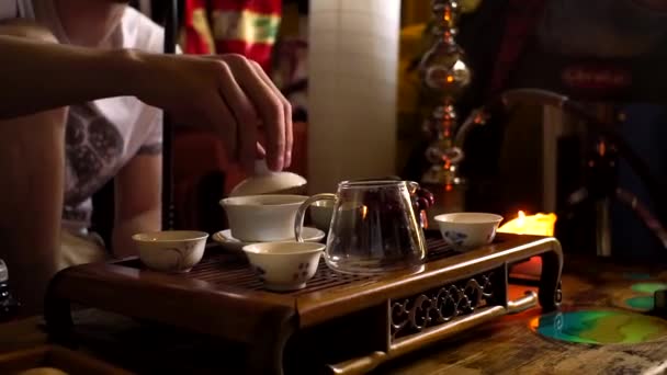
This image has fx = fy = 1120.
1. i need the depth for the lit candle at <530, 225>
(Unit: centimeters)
156.1 centimeters.
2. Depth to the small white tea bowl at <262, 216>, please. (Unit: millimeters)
1159 millimeters.
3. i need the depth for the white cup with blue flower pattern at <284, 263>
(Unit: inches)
40.0 inches.
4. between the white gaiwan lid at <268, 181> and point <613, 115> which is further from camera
Point <613, 115>.
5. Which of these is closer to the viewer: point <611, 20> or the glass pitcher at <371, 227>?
The glass pitcher at <371, 227>.
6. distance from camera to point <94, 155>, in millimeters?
1714 millimeters.
